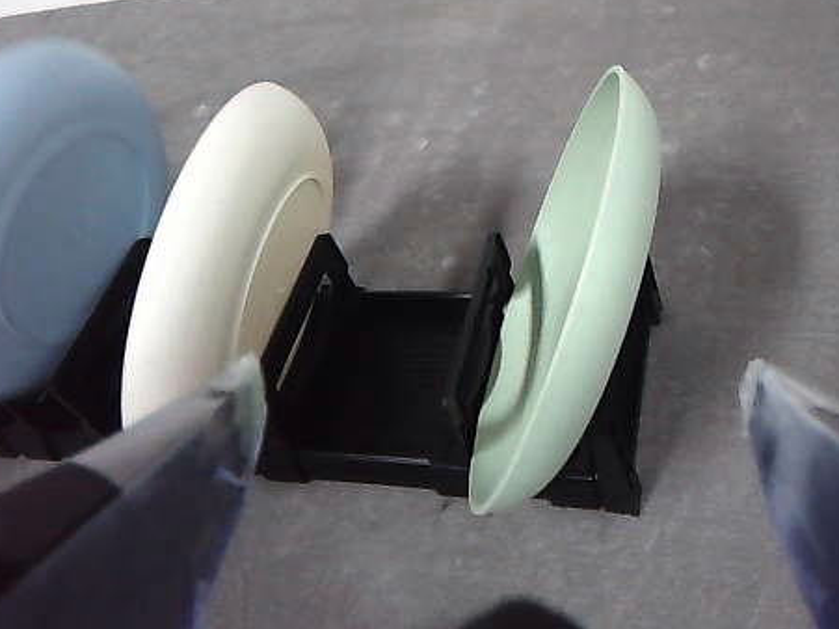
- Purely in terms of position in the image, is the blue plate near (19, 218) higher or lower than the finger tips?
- higher
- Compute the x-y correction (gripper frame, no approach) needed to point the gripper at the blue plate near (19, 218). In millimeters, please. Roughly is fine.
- 235 mm to the left; 72 mm down
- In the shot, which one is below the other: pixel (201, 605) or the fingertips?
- pixel (201, 605)
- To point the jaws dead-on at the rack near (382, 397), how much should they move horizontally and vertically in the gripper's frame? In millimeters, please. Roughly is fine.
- 69 mm to the left; 187 mm down
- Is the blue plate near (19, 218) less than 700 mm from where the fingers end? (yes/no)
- yes
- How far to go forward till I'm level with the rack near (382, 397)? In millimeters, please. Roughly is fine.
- 287 mm
